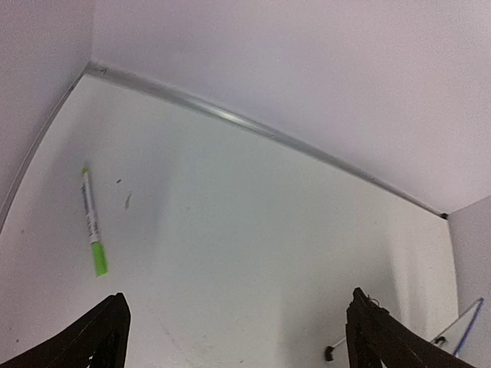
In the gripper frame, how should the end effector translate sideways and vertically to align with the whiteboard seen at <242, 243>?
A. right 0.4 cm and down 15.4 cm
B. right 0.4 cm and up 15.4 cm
A. right 0.4 cm and down 15.4 cm
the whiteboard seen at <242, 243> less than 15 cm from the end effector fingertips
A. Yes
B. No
B. No
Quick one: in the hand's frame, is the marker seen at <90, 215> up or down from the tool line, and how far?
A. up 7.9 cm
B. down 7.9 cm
B. down 7.9 cm
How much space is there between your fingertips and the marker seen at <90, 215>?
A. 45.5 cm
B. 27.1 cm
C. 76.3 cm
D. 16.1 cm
B. 27.1 cm
